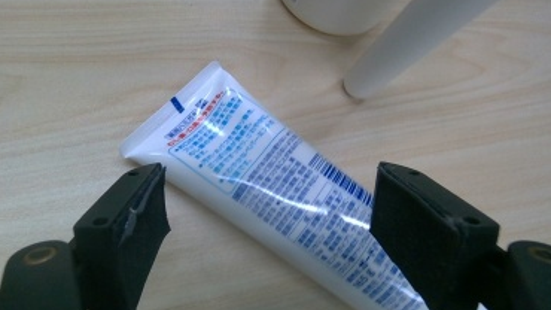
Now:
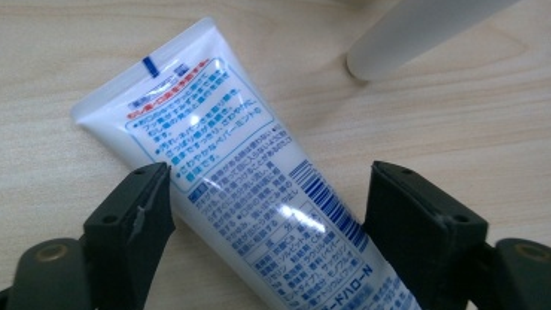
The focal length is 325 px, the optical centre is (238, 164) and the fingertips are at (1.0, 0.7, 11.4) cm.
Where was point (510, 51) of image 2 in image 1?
[471, 72]
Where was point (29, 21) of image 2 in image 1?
[94, 66]
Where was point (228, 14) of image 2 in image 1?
[247, 54]
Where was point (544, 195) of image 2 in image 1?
[522, 185]
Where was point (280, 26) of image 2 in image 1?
[289, 61]
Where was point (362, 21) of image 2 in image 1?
[352, 55]
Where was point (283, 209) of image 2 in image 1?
[310, 191]
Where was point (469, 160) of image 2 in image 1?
[454, 158]
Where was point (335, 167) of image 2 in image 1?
[345, 168]
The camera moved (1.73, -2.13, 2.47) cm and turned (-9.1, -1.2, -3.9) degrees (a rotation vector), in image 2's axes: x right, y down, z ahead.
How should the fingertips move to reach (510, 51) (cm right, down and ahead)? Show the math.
Match in image 1: (471, 72)
Lens distortion: small
Without the rotation = (471, 72) rotated by (9.1, 1.2, 3.9) degrees = (503, 29)
Parallax in y = 29 − 51 = -22 px
Pixels from centre = 29 − 164 = -135 px
Depth = (focal length × move down − pixels from centre × move ahead) / parallax = (325 × (-2.13) − (-135) × 2.47) / (-22) = (-692.25 − (-333.45)) / (-22) = -358.8 / (-22) = 16.3 cm
Right of the camera ≈ 13.8 cm
Down from the camera ≈ -5.7 cm
From the fingertips = (right, down, depth) − fingertips = (13.8, -5.7, 16.3) − (1.0, 0.7, 11.4) = (12.8, -6.4, 4.9) cm
Is that point where the fingertips would close? no
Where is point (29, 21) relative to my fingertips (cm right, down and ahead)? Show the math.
Match in image 1: (94, 66)
Lens distortion: small
Without the rotation = (94, 66) rotated by (9.1, 1.2, 3.9) degrees = (102, -3)
Parallax in x = 102 − 29 = 73 px
Pixels from centre = 102 − 238 = -136 px
Depth = (focal length × move right − pixels from centre × move ahead) / parallax = (325 × 1.73 − (-136) × 2.47) / 73 = (562.25 − (-335.92)) / 73 = 898.17 / 73 = 12.3 cm
Right of the camera = (x − centre x) × depth / focal length = (29 − 238) × 12.3 / 325 = -7.9 cm
Down from the camera = (y − centre y) × depth / focal length = (21 − 164) × 12.3 / 325 = -5.4 cm
From the fingertips = (right, down, depth) − fingertips = (-7.9, -5.4, 12.3) − (1.0, 0.7, 11.4) = (-8.9, -6.1, 0.9) cm
Is that point where the fingertips would close? no
